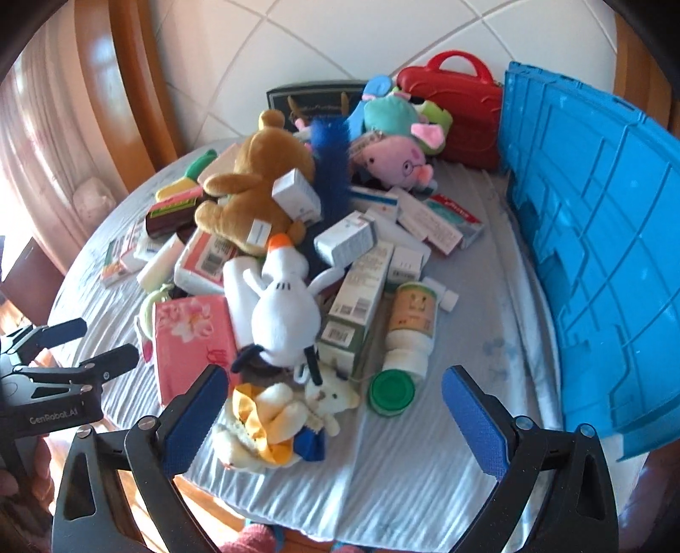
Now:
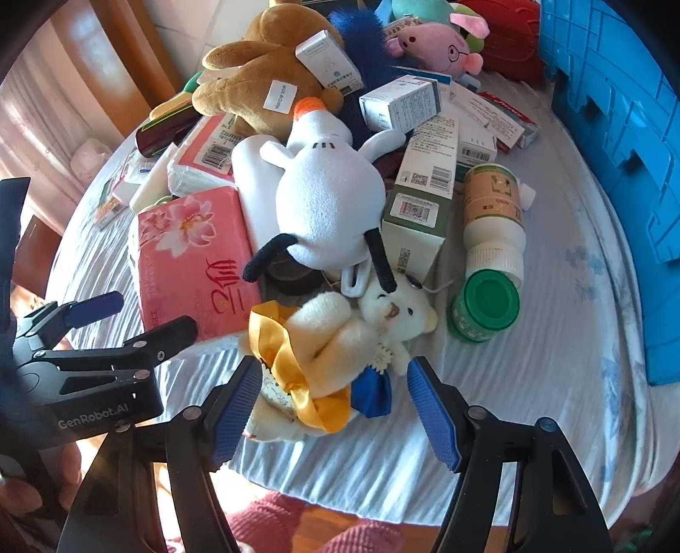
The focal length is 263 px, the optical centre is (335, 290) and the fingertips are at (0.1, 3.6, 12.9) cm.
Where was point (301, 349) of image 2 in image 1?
[263, 415]
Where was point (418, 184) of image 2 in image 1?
[344, 314]
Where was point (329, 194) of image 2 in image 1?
[282, 326]
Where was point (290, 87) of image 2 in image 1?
[267, 225]
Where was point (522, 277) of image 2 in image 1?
[425, 372]
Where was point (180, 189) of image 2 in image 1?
[183, 284]
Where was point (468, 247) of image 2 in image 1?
[387, 350]
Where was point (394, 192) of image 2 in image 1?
[327, 320]
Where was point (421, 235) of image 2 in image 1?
[340, 351]
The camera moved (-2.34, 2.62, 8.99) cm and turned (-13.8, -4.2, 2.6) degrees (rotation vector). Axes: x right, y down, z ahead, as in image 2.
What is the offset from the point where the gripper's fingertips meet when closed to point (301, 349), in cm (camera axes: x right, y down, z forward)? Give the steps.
Match in image 1: (263, 415)
Lens distortion: too large to triangulate
Depth ≈ 11.8 cm
Right of the camera = (x − centre x) × depth / focal length = (301 − 335) × 11.8 / 263 = -1.5 cm
Down from the camera = (y − centre y) × depth / focal length = (349 − 290) × 11.8 / 263 = 2.6 cm
Offset = (right, down, depth) − fingertips = (-1.5, 2.6, 11.8) − (0.1, 3.6, 12.9) = (-1.6, -1.0, -1.1) cm
Would closing now pinch that exact spot? maybe
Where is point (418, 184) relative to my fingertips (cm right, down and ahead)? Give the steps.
Match in image 1: (344, 314)
Lens distortion: too large to triangulate
Depth ≈ 13.8 cm
Right of the camera ≈ 4.8 cm
Down from the camera ≈ -6.1 cm
Offset = (right, down, depth) − fingertips = (4.8, -6.1, 13.8) − (0.1, 3.6, 12.9) = (4.7, -9.7, 0.9) cm
Would closing now pinch that exact spot? no
